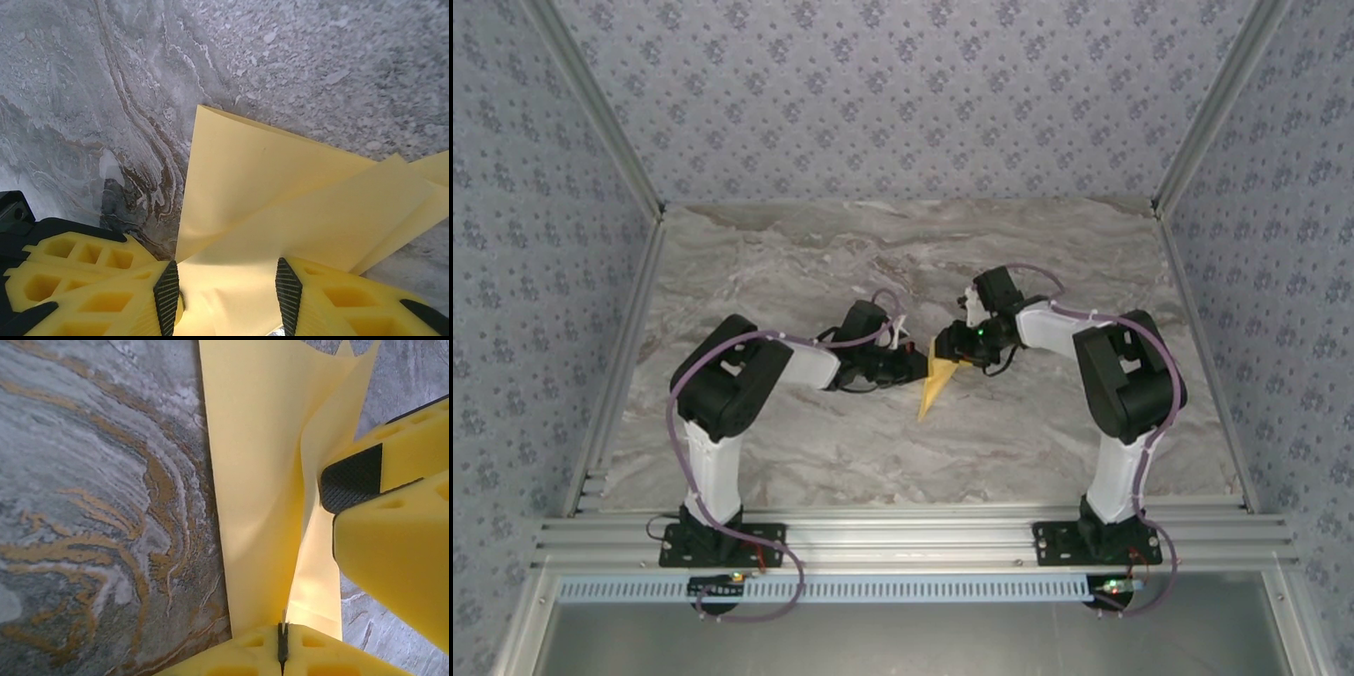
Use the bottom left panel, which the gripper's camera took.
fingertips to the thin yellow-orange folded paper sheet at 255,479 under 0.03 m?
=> No.
